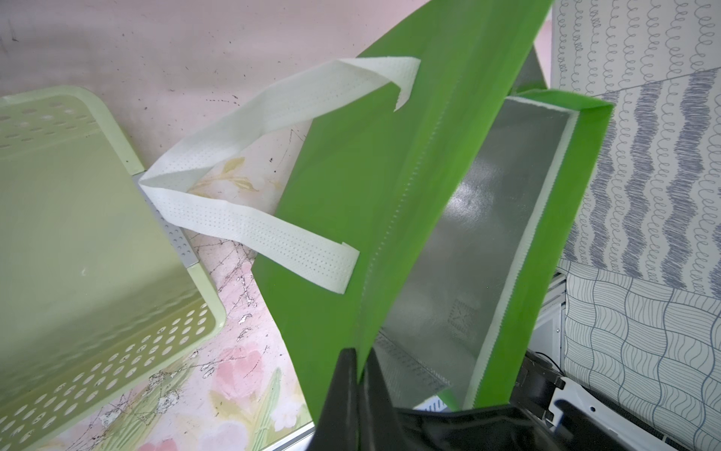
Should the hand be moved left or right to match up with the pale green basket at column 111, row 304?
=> left
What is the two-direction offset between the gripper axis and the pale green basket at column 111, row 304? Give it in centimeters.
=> left by 25.7, down by 10.6
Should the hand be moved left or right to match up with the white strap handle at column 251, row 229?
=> left
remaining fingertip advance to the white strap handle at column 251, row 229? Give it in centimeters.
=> 6.2
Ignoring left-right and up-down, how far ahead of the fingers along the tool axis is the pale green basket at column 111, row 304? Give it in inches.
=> 5.4
